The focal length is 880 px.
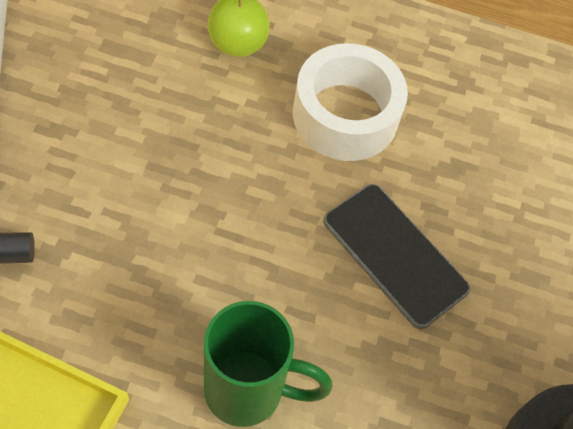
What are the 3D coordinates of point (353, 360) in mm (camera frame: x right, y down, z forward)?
(58, 128, 769)

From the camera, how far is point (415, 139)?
88.4 cm

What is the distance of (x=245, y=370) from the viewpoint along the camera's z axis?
0.752m

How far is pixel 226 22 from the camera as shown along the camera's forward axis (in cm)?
86.7

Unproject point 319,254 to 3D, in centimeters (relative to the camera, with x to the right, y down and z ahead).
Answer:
(3.0, 3.7, 81.5)

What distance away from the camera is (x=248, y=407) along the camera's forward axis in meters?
0.681

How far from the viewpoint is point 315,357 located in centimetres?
76.8

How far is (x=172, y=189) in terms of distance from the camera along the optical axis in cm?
83.4

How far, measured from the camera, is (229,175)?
84.6 cm

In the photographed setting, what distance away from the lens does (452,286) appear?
0.801 m

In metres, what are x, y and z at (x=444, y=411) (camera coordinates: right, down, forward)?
(0.136, 0.169, 0.754)

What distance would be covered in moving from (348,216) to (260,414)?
0.698 feet

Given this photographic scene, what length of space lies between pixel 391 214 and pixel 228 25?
24.6cm

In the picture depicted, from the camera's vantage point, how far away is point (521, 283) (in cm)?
81.8
